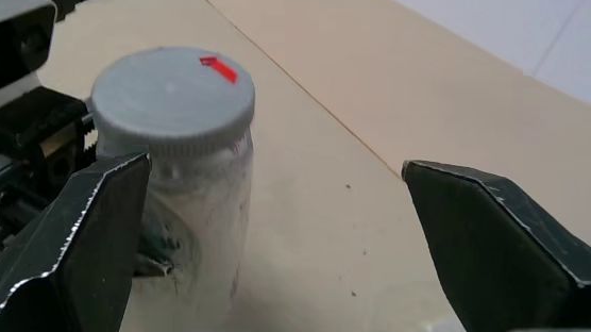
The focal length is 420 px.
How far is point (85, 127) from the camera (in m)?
0.187
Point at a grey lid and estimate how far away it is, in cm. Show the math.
Location: (169, 101)
Edges: (91, 102), (253, 102)
Span in pixels = 253 - 91 = 162 px
True span: about 5.4 cm
Depth = focal length * true span / span in pixels = 420 * 5.4 / 162 = 14.0 cm
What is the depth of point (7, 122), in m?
0.168
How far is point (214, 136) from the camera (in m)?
0.129
